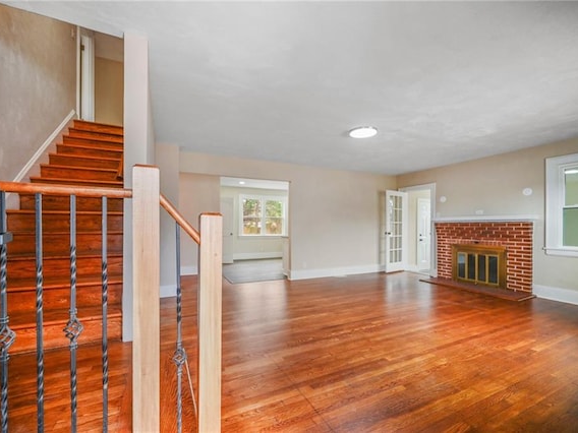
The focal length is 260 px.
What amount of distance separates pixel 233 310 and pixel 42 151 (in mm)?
2799

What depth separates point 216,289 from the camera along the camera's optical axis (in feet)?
3.93

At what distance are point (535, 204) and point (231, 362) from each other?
4833 mm

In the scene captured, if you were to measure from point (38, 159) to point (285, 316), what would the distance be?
3211 mm

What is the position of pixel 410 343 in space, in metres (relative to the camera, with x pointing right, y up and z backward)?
(1.11, -1.16, -2.42)

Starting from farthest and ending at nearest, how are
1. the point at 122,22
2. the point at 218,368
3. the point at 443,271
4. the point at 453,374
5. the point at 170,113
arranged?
the point at 443,271 > the point at 170,113 > the point at 453,374 > the point at 122,22 > the point at 218,368

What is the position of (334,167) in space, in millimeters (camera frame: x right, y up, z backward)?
(941, 1024, -5497)

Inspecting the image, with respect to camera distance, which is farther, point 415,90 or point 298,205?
point 298,205

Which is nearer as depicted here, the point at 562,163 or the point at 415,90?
the point at 415,90

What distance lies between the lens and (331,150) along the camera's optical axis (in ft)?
14.2

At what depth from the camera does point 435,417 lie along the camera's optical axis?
1515mm

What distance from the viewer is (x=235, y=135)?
362cm

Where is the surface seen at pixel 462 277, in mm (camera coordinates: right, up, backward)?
(3220, -1143, -4901)

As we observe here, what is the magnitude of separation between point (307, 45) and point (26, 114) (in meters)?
2.90

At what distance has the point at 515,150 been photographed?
4228 millimetres

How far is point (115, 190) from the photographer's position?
106 centimetres

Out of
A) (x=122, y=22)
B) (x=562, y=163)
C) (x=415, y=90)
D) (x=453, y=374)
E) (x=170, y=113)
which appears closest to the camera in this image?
(x=122, y=22)

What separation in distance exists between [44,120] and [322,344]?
388 cm

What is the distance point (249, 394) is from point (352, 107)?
264cm

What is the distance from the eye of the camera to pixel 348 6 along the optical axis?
4.79 ft

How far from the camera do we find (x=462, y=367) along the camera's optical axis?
6.64 ft

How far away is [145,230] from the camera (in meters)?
1.07

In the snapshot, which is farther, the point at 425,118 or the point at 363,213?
the point at 363,213
